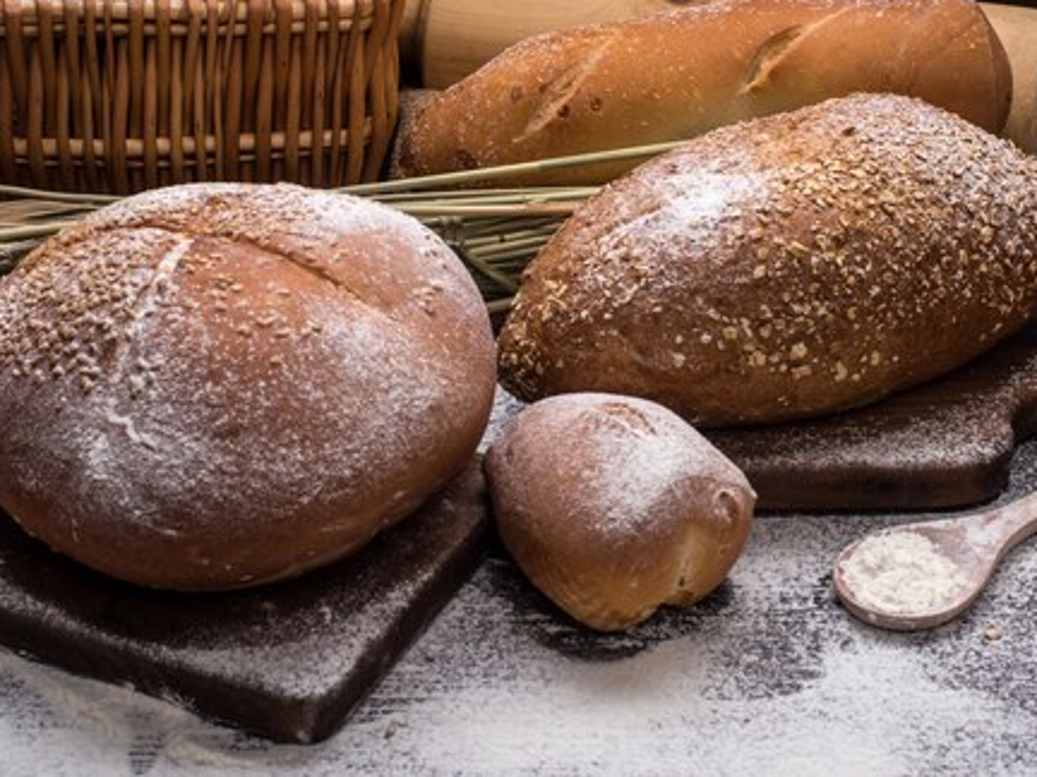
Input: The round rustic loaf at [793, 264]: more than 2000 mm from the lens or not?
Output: no
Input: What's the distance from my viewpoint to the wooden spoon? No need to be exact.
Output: 924 mm
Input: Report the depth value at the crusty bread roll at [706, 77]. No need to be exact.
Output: 1082 mm
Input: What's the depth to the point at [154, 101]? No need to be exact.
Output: 1059 mm
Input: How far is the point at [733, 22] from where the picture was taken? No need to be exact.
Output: 1093 mm
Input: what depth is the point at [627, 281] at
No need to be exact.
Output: 950 mm
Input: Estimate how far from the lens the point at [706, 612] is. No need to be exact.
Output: 901 mm
